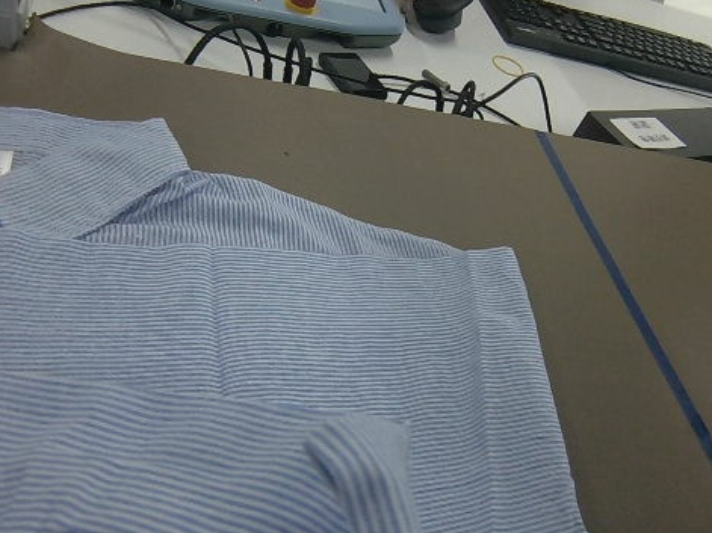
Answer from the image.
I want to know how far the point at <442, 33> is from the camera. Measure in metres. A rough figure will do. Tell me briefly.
Somewhere near 0.88 m.
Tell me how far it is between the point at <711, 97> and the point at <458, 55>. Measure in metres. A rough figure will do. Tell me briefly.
About 0.44 m.
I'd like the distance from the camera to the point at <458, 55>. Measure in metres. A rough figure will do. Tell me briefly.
Maybe 0.85 m.
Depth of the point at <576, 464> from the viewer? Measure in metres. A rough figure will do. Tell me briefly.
It's about 0.33 m away.
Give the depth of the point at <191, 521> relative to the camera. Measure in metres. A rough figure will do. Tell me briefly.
I'd estimate 0.25 m.
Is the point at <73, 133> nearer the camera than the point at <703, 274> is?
Yes
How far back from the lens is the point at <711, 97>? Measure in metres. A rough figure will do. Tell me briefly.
It's 1.03 m away.
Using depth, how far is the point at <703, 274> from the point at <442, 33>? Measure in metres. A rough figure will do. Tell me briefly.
The distance is about 0.51 m.
